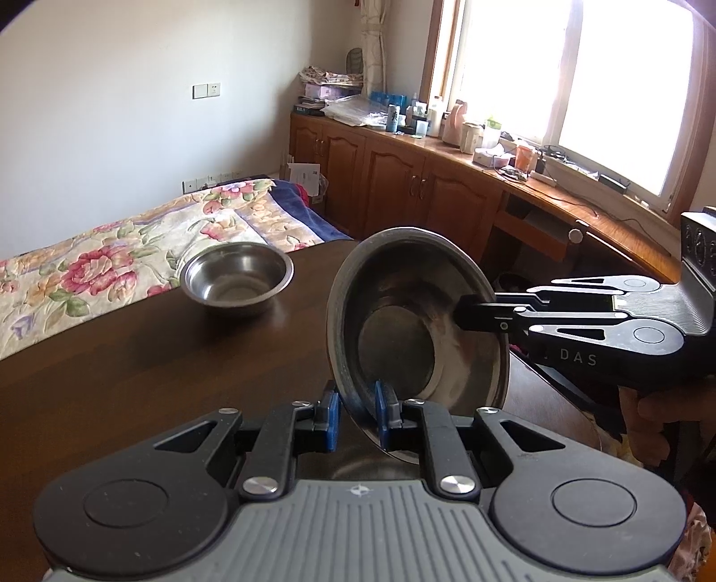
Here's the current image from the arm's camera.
Estimate the true distance between the steel bowl at (403, 331) and the floral blanket at (112, 251).
~1.10 m
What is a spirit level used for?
It is used to check whether a surface is level or upright.
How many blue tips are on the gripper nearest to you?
Two blue tips.
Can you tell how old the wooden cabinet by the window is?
No, I can't tell the cabinet's age from what I see.
How far from the camera would you say the surface at (486, 197) is?
~1.17 m
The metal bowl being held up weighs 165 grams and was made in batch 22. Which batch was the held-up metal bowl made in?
It was made in batch 22.
What's the camera depth reading for the floral blanket at (112, 251)?
~0.87 m
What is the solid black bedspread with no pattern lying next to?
It's pale with flowers, not solid black.
